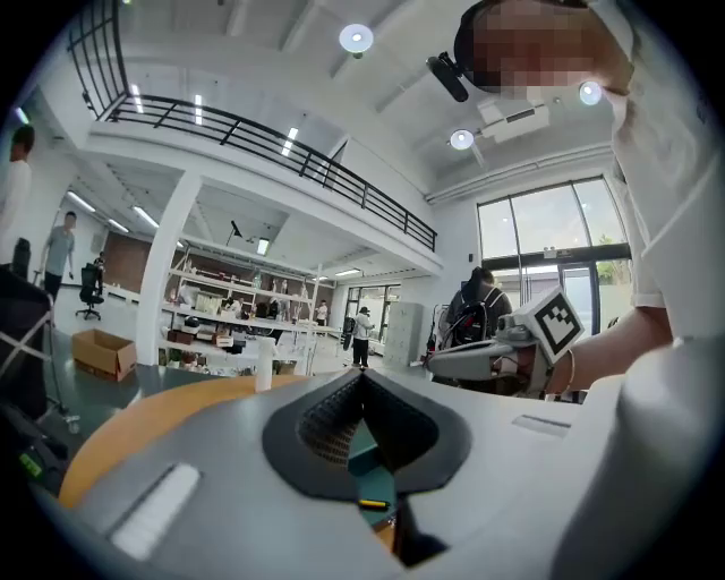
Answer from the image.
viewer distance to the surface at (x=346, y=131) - 2.90 metres
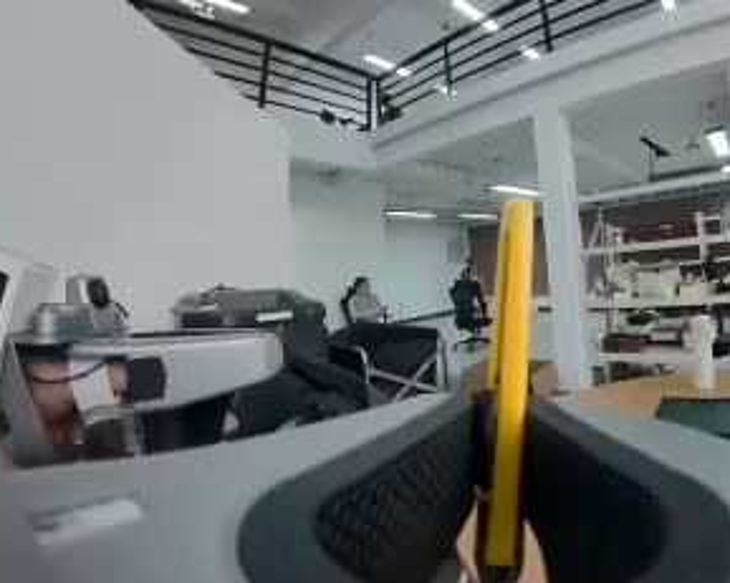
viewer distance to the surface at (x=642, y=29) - 1.68 metres
